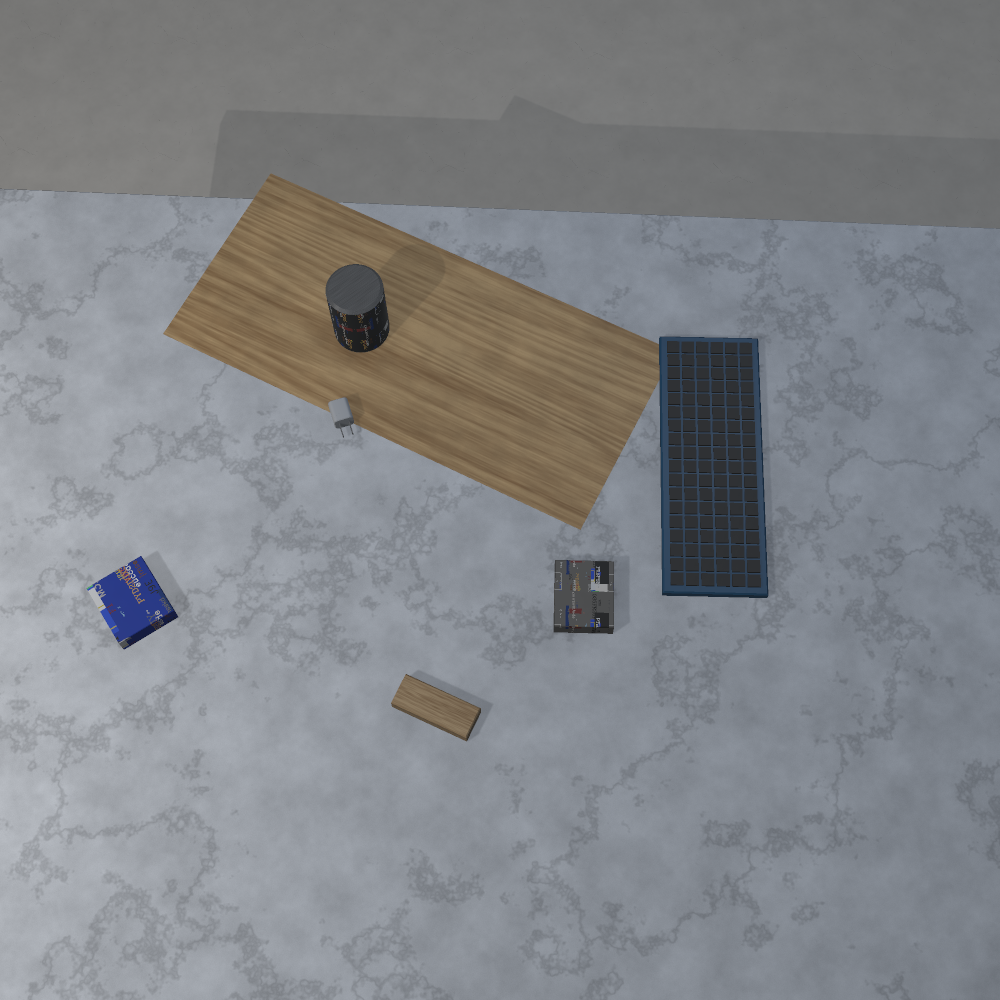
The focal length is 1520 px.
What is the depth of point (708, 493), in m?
1.92
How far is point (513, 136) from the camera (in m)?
2.90
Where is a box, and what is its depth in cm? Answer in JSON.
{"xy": [132, 602], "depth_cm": 185.8}
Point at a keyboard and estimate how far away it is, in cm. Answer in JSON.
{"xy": [711, 468], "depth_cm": 193.1}
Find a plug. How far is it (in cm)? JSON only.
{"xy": [341, 413], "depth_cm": 195.6}
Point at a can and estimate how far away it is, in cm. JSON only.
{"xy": [358, 307], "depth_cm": 191.7}
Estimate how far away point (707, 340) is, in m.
2.00
